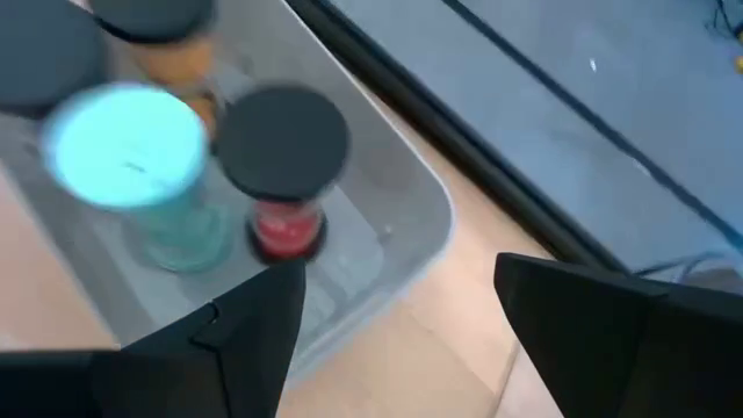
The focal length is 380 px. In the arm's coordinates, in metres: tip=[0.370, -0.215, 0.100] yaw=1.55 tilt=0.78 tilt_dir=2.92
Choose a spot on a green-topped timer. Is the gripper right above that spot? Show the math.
Green-topped timer: pixel (125, 146)
Spot straight below the gripper: (350, 318)
Error right in the picture ≈ -0.089 m
Error up in the picture ≈ 0.039 m
Picture right, in the arm's axes = (cos(yaw), sin(yaw)) = (cos(1.55), sin(1.55)) = (0.021, 1.000)
Picture up, in the arm's axes = (-sin(yaw), cos(yaw)) = (-1.000, 0.021)
Move = error right · picture right + error up · picture up = -0.089 · (0.021, 1.000) + 0.039 · (-1.000, 0.021) = (-0.041, -0.088) m
Goal = tip + move = (0.370, -0.215) + (-0.041, -0.088) = (0.329, -0.303) m
Distance to move = √((-0.041)² + (-0.088)²) = 0.097 m
Lined up (within 0.02 m)? 0.097 ≥ 0.02, so no
